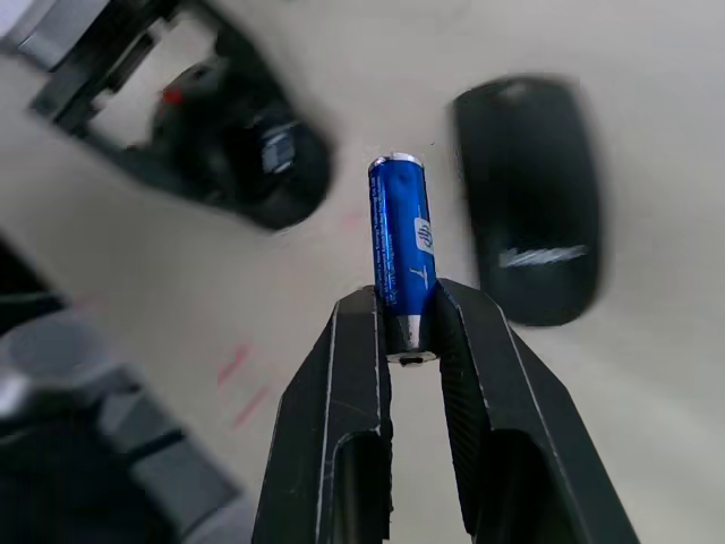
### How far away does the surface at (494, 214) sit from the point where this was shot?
approx. 19.0 cm

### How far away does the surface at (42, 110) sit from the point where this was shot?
approx. 17.2 cm

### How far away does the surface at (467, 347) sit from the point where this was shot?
approx. 7.0 cm

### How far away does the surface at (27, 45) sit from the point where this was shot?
approx. 16.0 cm

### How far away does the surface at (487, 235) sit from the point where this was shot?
approx. 19.0 cm

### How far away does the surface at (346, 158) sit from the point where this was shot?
approx. 22.8 cm

